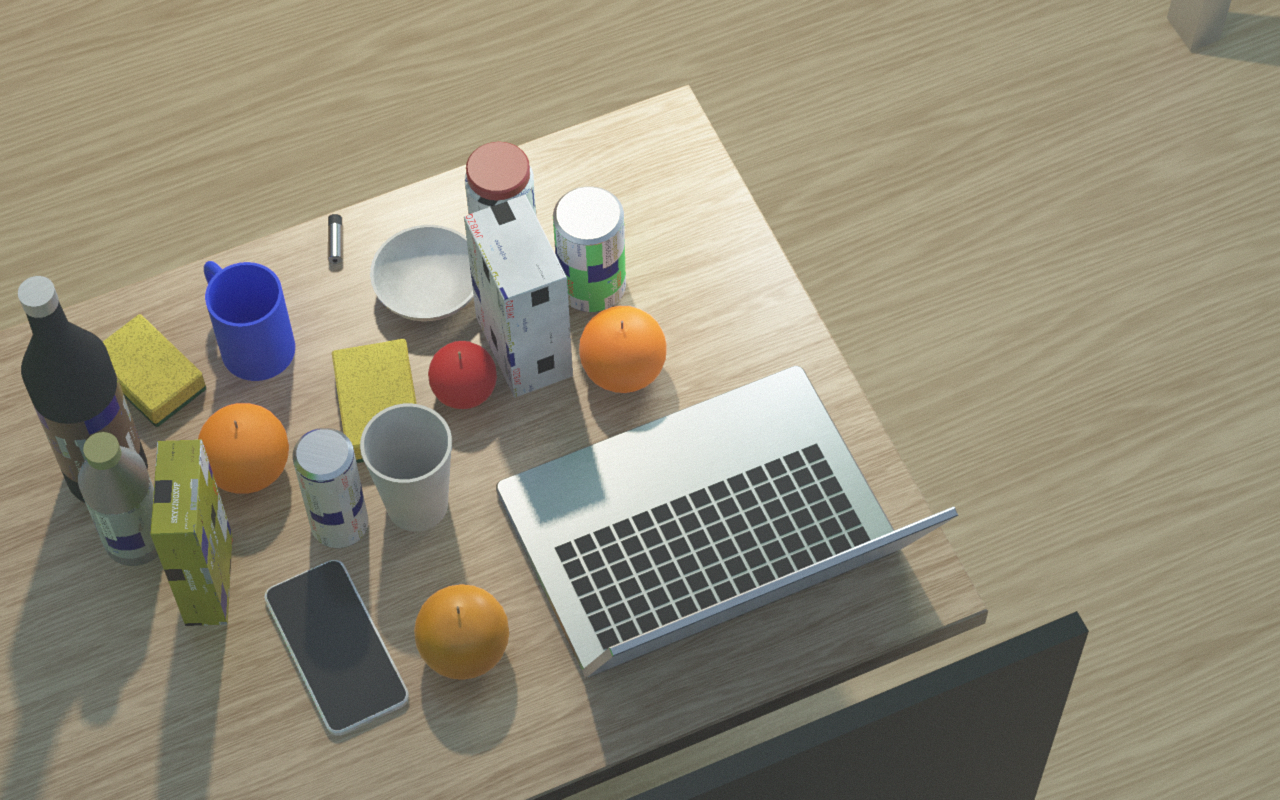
The range from the camera to the surface at <353, 349> is 236 cm.
Relative to the camera, the box at <192, 532> sits at a depth of 210 cm.
In camera coordinates, the mug at <249, 319> has a depth of 241 cm.
The phone at <336, 647> is at a depth of 223 cm.
Looking through the camera, the surface at <213, 433> is about 227 cm away.
The z-distance from the camera to the surface at <250, 414> is 228 cm.
The distance between the camera and the surface at <1199, 51> comes out to 342 cm.
distance from the mug at <249, 319> to the phone at <336, 647> is roughly 36 cm
